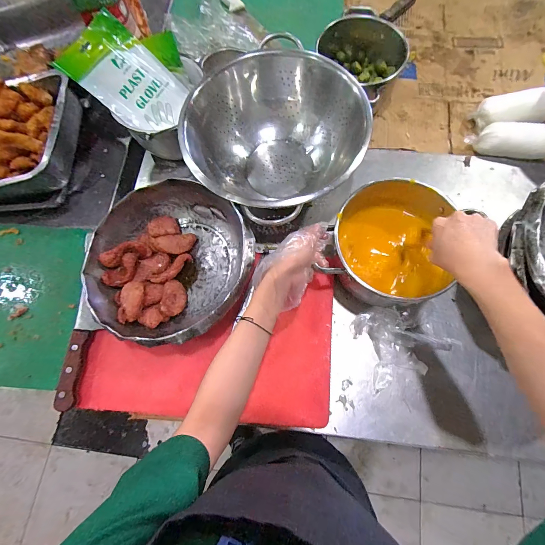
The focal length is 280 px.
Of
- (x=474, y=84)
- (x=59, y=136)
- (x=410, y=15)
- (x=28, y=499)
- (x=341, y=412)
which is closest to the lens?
(x=341, y=412)

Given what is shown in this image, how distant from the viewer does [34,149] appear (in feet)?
1.824

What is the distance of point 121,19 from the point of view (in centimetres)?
61.8

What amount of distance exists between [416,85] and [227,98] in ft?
1.539

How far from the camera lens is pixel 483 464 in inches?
41.21

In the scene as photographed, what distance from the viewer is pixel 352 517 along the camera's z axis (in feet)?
0.718

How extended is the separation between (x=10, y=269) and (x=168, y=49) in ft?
1.763

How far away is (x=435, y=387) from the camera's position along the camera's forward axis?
465 millimetres

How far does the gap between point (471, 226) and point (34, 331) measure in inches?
27.66

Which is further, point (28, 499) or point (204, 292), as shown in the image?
point (28, 499)

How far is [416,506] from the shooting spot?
1.114m

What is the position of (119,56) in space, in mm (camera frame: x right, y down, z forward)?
(-279, -394, 565)

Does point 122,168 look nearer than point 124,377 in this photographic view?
No

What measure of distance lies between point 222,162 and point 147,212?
0.179m

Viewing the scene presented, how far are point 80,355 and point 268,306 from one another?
35.1 cm

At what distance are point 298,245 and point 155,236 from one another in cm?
28.5

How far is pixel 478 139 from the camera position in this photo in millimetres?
607

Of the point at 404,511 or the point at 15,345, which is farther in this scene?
the point at 404,511

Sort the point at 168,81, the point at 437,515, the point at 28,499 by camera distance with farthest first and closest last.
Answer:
1. the point at 28,499
2. the point at 437,515
3. the point at 168,81

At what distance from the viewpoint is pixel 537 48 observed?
707 millimetres

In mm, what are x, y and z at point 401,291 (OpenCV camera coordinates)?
(230, 35, 488)

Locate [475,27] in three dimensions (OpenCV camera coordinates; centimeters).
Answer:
(54.3, -64.8, 75.6)

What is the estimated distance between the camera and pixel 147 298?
496mm
